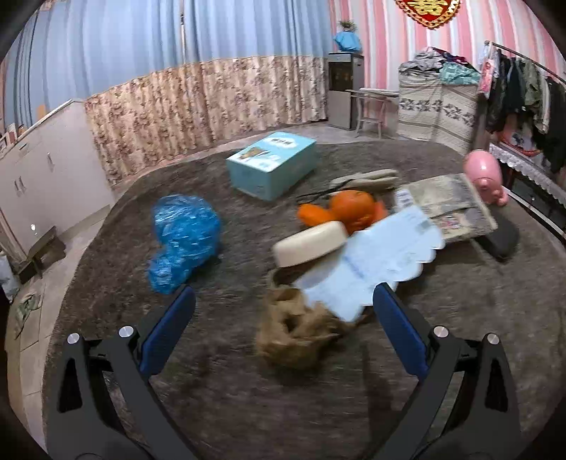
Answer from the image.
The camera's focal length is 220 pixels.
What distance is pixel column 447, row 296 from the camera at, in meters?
0.143
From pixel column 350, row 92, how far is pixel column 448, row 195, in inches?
102.1
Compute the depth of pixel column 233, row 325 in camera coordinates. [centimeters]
14.6
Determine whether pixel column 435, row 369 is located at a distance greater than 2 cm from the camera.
yes
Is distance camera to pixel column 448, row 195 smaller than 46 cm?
yes
